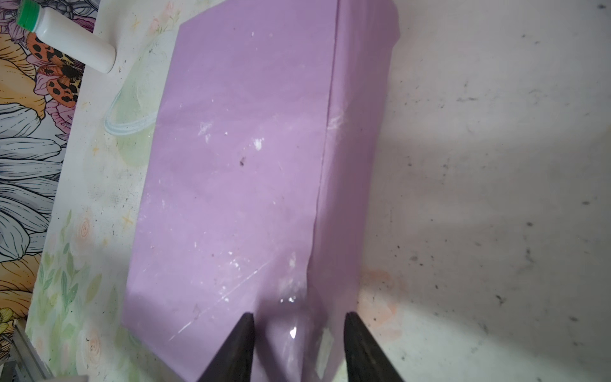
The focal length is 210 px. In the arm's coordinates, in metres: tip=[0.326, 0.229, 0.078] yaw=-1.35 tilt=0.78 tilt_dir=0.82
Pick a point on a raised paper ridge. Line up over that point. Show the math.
Raised paper ridge: pixel (294, 330)
Going straight down, the gripper lands at: (297, 324)
Gap right in the image ≈ 0.006 m
Gap up in the image ≈ 0.002 m
Image right, in the arm's axes = (cos(yaw), sin(yaw)) = (cos(-1.35), sin(-1.35)) = (0.219, -0.976)
Image up, in the arm's axes = (-sin(yaw), cos(yaw)) = (0.976, 0.219)
Move = gap right × image right + gap up × image up = 0.006 × (0.219, -0.976) + 0.002 × (0.976, 0.219) = (0.003, -0.005) m
Target = tip + move = (0.326, 0.229) + (0.003, -0.005) = (0.329, 0.224) m
Distance to move = √(0.003² + (-0.005)²) = 0.006 m
Lined up before moving (within 0.02 m)? 0.006 < 0.02, so yes
